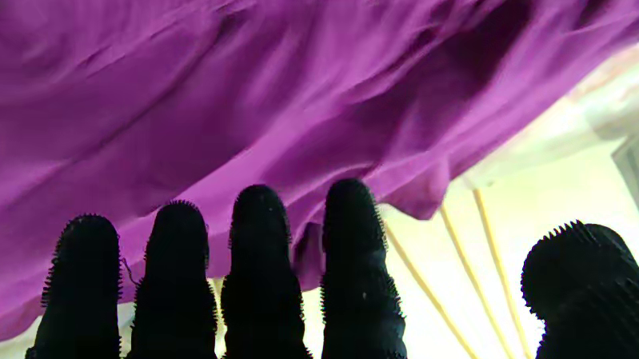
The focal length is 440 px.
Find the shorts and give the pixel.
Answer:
(263,39)

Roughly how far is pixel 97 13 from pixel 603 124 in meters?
0.592

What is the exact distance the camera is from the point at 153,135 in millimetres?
158

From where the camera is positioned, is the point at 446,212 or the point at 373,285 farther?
the point at 446,212

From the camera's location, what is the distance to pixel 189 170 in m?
0.169

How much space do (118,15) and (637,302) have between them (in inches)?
4.84

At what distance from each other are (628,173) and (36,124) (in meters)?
0.843

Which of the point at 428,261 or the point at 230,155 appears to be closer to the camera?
the point at 230,155

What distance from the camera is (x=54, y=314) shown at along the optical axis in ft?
0.279

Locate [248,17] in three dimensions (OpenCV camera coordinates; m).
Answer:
(-0.022, -0.051, 0.134)

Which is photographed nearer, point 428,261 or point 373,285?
point 373,285

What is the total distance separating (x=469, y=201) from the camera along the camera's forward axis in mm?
703

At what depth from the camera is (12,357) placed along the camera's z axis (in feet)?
1.561

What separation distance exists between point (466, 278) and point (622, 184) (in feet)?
0.988

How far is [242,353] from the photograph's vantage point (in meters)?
0.094

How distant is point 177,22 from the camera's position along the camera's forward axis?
123 mm

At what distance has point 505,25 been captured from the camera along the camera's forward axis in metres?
0.180

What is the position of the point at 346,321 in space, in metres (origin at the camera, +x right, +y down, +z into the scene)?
(0.006, 0.031, 0.098)
